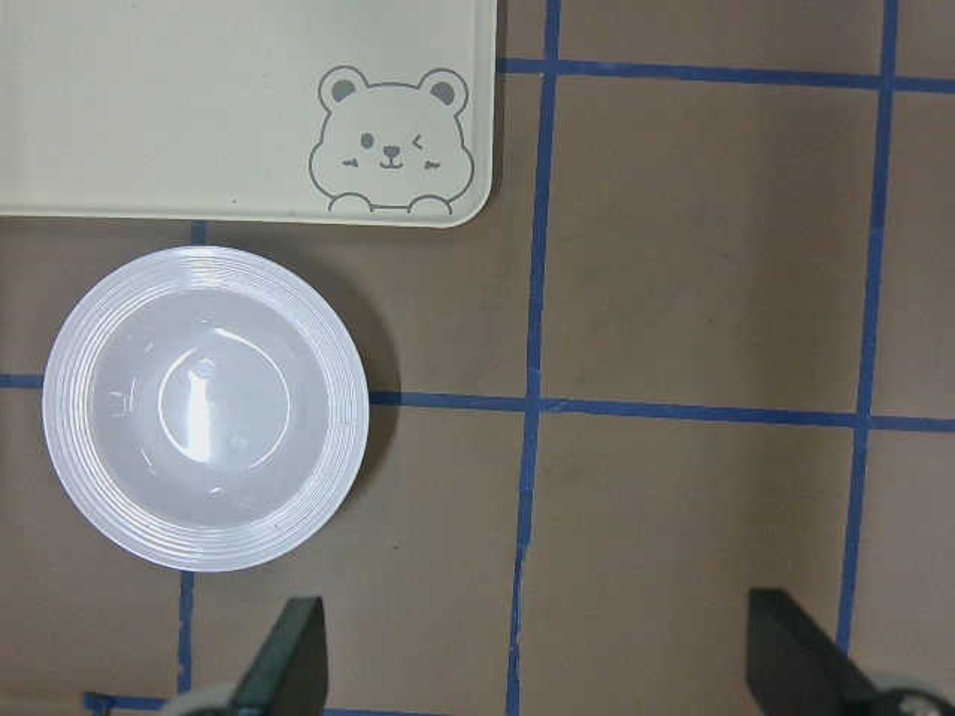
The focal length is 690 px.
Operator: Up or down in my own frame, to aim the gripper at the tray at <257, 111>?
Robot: Up.
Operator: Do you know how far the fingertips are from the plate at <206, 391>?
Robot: 39.8 cm.
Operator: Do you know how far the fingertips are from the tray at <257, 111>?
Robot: 43.8 cm.
